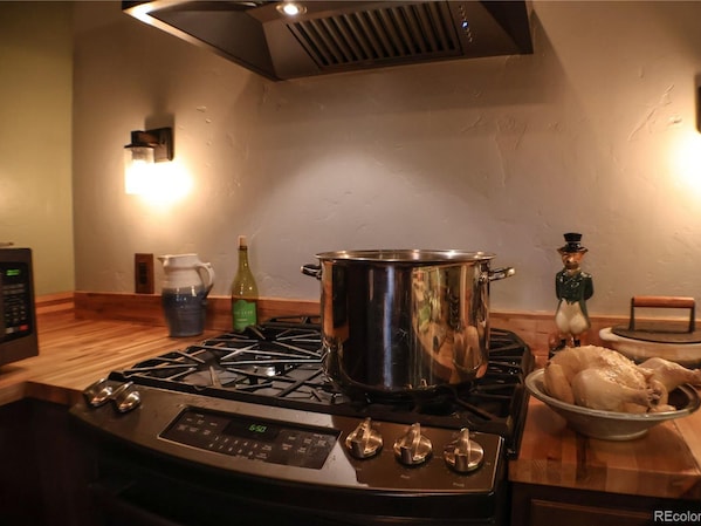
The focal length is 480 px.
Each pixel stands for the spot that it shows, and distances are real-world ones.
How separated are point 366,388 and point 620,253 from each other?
72 centimetres

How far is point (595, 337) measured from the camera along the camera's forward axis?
1.07m

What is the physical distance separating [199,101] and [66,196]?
634mm

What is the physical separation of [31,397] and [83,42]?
1.27m

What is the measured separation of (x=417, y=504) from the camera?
552 mm

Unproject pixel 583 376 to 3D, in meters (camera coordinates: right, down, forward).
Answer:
(0.33, 0.16, 0.67)

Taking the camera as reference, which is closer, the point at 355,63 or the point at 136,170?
the point at 355,63

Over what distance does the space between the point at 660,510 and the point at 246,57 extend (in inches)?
47.9

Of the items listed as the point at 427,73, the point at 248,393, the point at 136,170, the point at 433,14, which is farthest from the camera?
the point at 136,170

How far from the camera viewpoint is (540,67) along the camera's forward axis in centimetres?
111

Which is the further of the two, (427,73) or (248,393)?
(427,73)

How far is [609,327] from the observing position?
3.48 feet

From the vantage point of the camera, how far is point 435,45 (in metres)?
1.10

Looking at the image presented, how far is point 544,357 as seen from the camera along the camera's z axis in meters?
1.10

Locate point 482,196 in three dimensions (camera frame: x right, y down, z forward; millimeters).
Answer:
(326, -164, 1172)

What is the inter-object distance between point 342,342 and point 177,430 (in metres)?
0.29

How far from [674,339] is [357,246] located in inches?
29.4

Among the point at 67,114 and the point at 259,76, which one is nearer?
the point at 259,76

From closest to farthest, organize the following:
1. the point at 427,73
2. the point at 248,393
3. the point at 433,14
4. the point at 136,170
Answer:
the point at 248,393
the point at 433,14
the point at 427,73
the point at 136,170

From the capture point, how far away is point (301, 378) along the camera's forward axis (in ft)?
2.89

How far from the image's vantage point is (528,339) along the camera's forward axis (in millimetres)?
1130

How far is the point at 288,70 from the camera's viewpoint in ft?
4.24

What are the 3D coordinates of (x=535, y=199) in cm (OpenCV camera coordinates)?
(44, -15, 113)
